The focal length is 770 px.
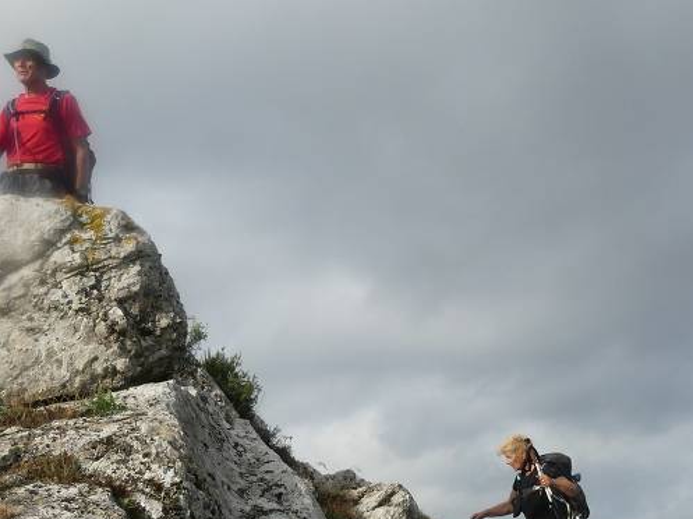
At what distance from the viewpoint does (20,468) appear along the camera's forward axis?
248 inches

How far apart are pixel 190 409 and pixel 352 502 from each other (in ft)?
17.7

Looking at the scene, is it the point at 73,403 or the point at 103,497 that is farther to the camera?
the point at 73,403

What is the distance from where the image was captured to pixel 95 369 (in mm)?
8055

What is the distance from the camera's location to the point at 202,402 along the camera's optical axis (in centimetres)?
892

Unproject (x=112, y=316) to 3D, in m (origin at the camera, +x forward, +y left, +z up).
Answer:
(8.37, 2.53, -0.62)

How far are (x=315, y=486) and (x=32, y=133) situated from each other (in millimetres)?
6893

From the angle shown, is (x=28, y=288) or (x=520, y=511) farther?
(x=520, y=511)

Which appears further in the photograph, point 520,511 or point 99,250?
point 520,511

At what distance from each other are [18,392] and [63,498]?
2487 mm

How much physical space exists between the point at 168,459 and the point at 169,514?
591 millimetres

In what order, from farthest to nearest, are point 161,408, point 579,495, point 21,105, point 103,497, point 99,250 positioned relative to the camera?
1. point 579,495
2. point 21,105
3. point 99,250
4. point 161,408
5. point 103,497

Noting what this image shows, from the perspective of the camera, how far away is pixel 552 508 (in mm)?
12712

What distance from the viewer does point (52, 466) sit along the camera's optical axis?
6.26 m

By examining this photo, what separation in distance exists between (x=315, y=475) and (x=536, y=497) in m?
3.78

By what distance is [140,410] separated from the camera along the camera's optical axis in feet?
24.1

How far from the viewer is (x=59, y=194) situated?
10.3 m

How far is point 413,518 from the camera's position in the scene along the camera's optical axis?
12.6 meters

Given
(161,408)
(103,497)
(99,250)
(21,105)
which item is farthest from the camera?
(21,105)

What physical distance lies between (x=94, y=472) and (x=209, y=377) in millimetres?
3880

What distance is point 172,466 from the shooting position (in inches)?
253

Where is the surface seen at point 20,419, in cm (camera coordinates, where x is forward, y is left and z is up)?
(731, 308, -152)

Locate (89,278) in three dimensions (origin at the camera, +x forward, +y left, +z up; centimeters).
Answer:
(856, 282, -22)
